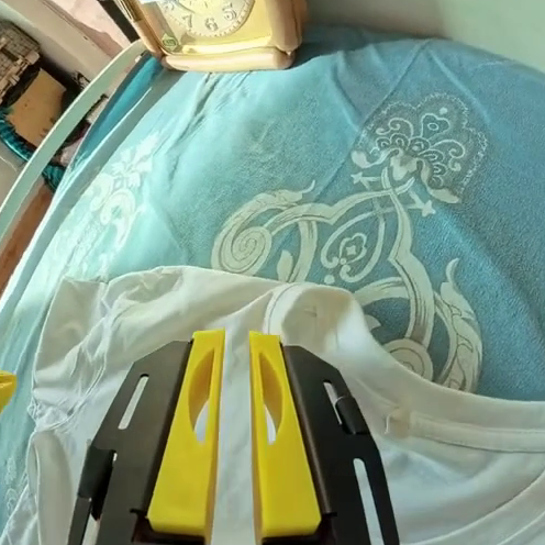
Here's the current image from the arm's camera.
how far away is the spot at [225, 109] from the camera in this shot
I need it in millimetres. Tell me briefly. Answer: The camera is separated from the spot at [225, 109] by 394 mm.
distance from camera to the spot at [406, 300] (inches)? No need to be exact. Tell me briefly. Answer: Seen from the camera, the spot at [406, 300] lies at a depth of 8 in.
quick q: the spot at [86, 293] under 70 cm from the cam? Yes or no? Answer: yes
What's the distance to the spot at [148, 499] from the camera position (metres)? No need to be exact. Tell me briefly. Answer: In this image, the depth of the spot at [148, 499] is roughly 0.05 m.
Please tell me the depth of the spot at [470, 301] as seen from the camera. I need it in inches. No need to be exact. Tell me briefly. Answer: The spot at [470, 301] has a depth from the camera of 7 in.
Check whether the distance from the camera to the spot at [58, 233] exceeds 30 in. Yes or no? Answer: no
